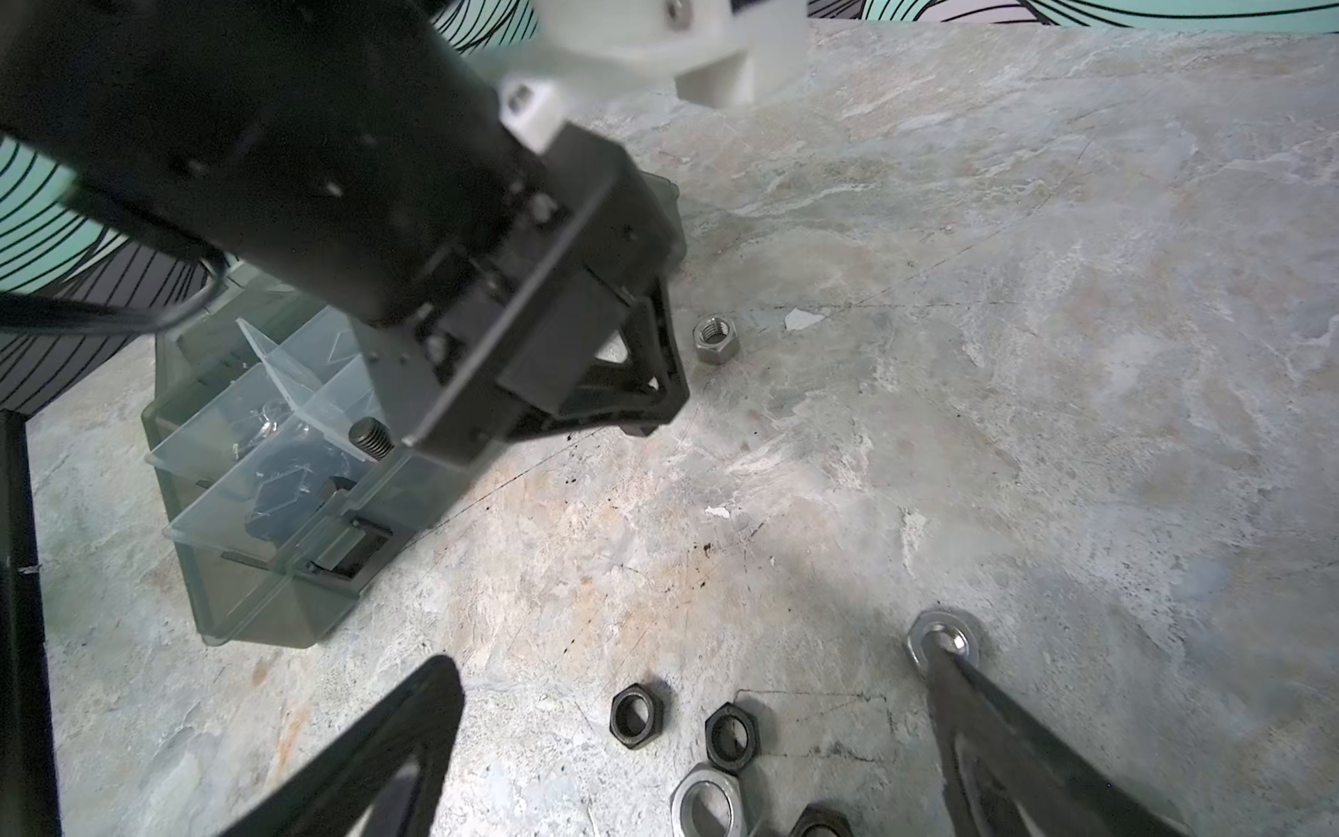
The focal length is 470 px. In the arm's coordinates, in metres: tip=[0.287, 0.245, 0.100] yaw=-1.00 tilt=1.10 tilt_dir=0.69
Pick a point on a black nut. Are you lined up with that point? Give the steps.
Black nut: at (732, 754)
Spot straight below the gripper: (740, 716)
Error right in the picture ≈ -0.004 m
Error up in the picture ≈ -0.010 m
Picture right, in the arm's axes = (cos(yaw), sin(yaw)) = (cos(-1.00), sin(-1.00)) = (0.540, -0.841)
Picture up, in the arm's axes = (-sin(yaw), cos(yaw)) = (0.841, 0.540)
Move = error right × picture right + error up × picture up = -0.004 × (0.540, -0.841) + (-0.010) × (0.841, 0.540) = (-0.011, -0.002) m
Target = tip + move = (0.287, 0.245) + (-0.011, -0.002) = (0.276, 0.243) m
Length of the move = √((-0.011)² + (-0.002)²) = 0.011 m
Lined up (within 0.02 m)? 0.011 < 0.02, so yes
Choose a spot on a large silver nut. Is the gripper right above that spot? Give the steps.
Large silver nut: at (713, 333)
Spot straight below the gripper: (740, 716)
Error right in the picture ≈ -0.003 m
Error up in the picture ≈ 0.173 m
Picture right, in the arm's axes = (cos(yaw), sin(yaw)) = (cos(-1.00), sin(-1.00)) = (0.540, -0.841)
Picture up, in the arm's axes = (-sin(yaw), cos(yaw)) = (0.841, 0.540)
Move = error right × picture right + error up × picture up = -0.003 × (0.540, -0.841) + 0.173 × (0.841, 0.540) = (0.144, 0.096) m
Target = tip + move = (0.287, 0.245) + (0.144, 0.096) = (0.431, 0.341) m
Length of the move = √(0.144² + 0.096²) = 0.173 m
Lined up (within 0.02 m)? 0.173 ≥ 0.02, so no
